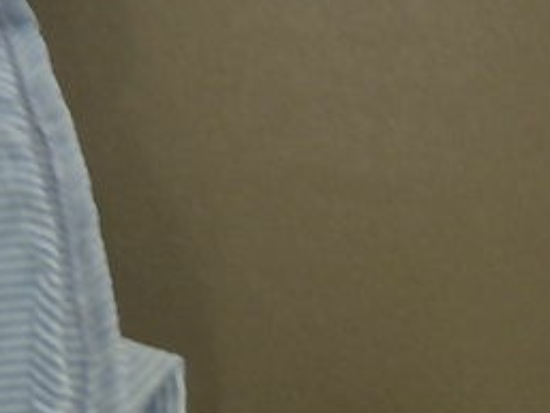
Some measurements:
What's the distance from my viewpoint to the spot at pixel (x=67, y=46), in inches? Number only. 9.1
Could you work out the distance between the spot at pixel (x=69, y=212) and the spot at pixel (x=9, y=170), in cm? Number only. 1.5
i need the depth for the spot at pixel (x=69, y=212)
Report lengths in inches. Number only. 8.0
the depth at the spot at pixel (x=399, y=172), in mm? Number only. 234
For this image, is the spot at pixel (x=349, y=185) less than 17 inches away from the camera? yes
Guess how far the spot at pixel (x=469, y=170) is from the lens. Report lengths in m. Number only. 0.237
